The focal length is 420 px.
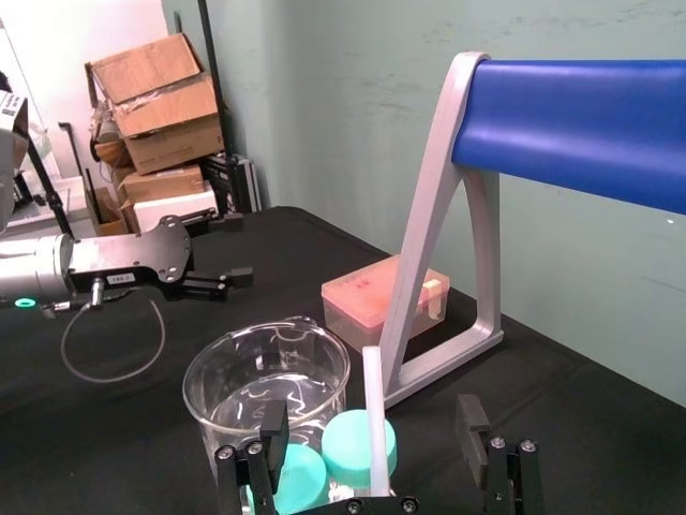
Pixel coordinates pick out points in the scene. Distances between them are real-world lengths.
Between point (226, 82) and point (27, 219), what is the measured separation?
93.5cm

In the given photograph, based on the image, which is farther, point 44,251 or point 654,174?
point 44,251

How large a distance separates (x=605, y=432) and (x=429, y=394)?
0.140m

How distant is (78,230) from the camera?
115.4cm

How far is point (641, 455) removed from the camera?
314mm

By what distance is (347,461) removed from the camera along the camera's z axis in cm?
17.9

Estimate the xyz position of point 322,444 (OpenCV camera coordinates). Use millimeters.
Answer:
(-11, 81, 190)

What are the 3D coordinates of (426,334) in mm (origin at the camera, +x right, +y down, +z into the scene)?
(86, 76, 460)

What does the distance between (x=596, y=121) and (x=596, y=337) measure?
1.895ft

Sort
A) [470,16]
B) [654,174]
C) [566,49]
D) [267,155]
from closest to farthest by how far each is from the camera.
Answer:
[654,174], [566,49], [470,16], [267,155]

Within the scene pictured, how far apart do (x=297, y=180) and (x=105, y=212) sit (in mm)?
1517

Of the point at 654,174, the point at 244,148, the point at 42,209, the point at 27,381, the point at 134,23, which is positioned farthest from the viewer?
the point at 134,23

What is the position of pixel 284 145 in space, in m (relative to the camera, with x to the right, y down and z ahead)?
(-0.216, -0.410, 1.452)

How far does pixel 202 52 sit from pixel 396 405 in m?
1.969

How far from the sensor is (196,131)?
168.9 cm

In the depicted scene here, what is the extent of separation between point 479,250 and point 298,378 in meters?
0.200

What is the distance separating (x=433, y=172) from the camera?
11.93 inches

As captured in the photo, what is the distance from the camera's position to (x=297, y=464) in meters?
0.179

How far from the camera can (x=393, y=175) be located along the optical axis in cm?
100.3

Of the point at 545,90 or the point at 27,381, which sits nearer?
the point at 545,90

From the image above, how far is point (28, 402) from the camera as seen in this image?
39.3 cm

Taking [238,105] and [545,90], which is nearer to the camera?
[545,90]

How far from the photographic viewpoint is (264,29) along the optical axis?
4.289ft
